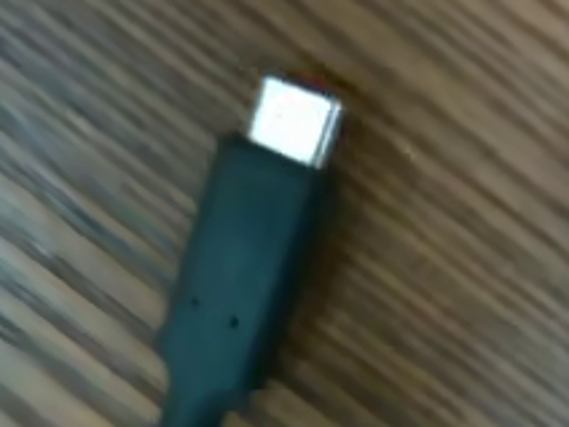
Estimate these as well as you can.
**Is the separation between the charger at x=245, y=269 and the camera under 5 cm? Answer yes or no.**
no

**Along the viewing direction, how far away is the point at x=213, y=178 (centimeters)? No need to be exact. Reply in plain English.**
Along the camera's viewing axis, the point at x=213, y=178 is 8 cm out.

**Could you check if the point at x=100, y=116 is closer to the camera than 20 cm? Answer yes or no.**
yes

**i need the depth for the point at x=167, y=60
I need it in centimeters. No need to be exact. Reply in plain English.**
The camera sees the point at x=167, y=60 at a depth of 9 cm.

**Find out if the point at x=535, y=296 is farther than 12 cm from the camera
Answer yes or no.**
no

